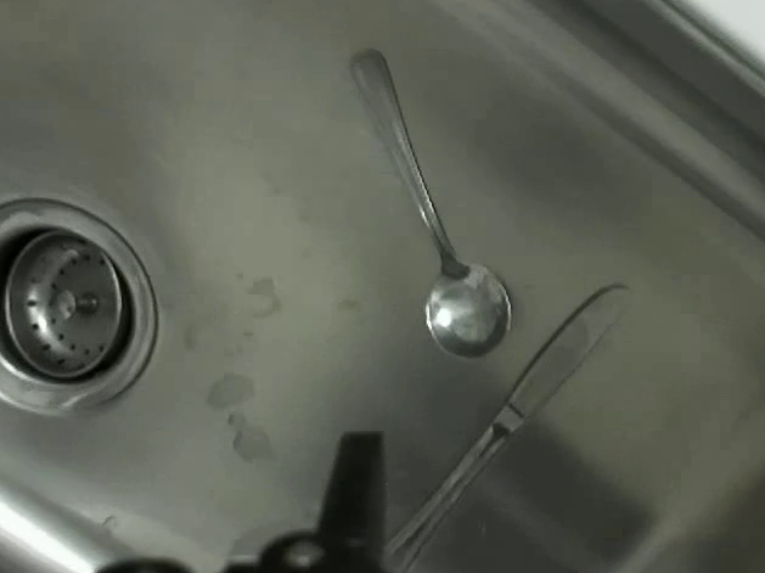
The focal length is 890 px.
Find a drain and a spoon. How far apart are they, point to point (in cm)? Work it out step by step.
Drain: at (44, 287), depth ≈ 47.8 cm
Spoon: at (466, 303), depth ≈ 45.6 cm
Offset in the image plane ≈ 22.6 cm
Depth offset = 47.8 − 45.6 = 2.2 cm
Distance = √(offset in the image plane² + depth offset²) = √(22.6² + 2.2²) = 22.7 cm
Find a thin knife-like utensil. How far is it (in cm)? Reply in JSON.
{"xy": [574, 340], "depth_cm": 45.6}
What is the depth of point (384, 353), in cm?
46.8
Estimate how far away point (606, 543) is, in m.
0.483
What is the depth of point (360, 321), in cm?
46.4
